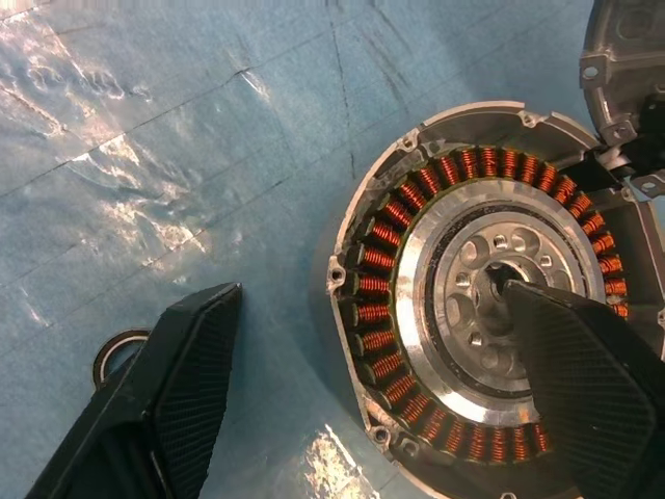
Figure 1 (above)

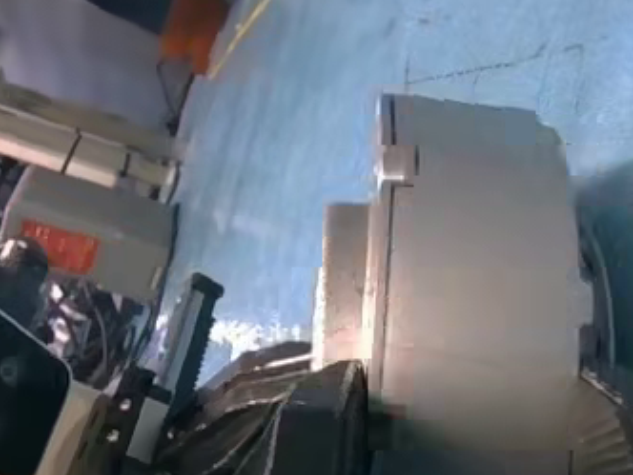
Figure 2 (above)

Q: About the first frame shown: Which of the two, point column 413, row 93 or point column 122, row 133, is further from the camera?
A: point column 413, row 93
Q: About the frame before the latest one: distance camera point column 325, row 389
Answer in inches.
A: 4.4
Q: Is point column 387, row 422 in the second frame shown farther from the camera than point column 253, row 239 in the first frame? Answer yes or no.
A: No.
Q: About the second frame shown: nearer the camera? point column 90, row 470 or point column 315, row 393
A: point column 315, row 393
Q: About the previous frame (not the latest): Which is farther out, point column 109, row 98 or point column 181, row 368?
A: point column 109, row 98
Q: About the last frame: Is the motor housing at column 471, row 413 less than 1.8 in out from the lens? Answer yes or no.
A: No.
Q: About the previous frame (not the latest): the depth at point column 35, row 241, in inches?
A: 3.8
